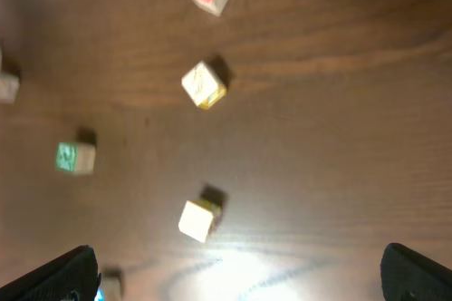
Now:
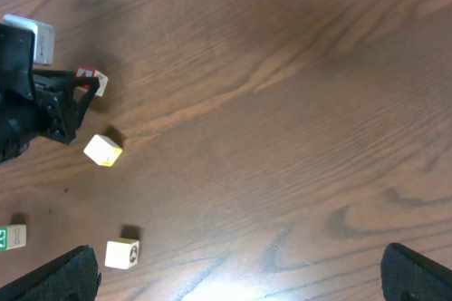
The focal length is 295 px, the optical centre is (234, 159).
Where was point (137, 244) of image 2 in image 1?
[218, 214]
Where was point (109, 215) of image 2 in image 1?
[192, 167]
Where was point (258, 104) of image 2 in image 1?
[440, 79]
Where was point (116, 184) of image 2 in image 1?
[209, 133]
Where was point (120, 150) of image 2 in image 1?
[223, 91]
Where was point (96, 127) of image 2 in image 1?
[201, 51]
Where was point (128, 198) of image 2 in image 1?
[220, 154]
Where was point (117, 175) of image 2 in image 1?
[212, 121]
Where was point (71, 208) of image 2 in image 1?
[149, 145]
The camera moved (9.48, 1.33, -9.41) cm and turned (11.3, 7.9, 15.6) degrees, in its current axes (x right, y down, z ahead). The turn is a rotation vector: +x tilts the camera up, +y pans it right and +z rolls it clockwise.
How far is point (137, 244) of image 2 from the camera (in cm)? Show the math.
In image 1: (218, 214)
Lens distortion: small
Corrected for the turn = (218, 214) rotated by (-11.3, -7.9, -15.6) degrees = (200, 286)
Shift in x = 200 - 137 = 63 px
Pixels from centre = 200 - 234 = -34 px
Depth = (focal length * move right - pixels from centre * move ahead) / shift = (295 * 9.48 - (-34) * (-9.41)) / 63 = (2796.6 - 319.94) / 63 = 2476.66 / 63 = 39.3 cm
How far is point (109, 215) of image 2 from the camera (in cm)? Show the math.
In image 1: (192, 167)
Lens distortion: small
Corrected for the turn = (192, 167) rotated by (-11.3, -7.9, -15.6) degrees = (160, 244)
Shift in x = 160 - 109 = 51 px
Pixels from centre = 160 - 234 = -74 px
Depth = (focal length * move right - pixels from centre * move ahead) / shift = (295 * 9.48 - (-74) * (-9.41)) / 51 = (2796.6 - 696.34) / 51 = 2100.26 / 51 = 41.2 cm
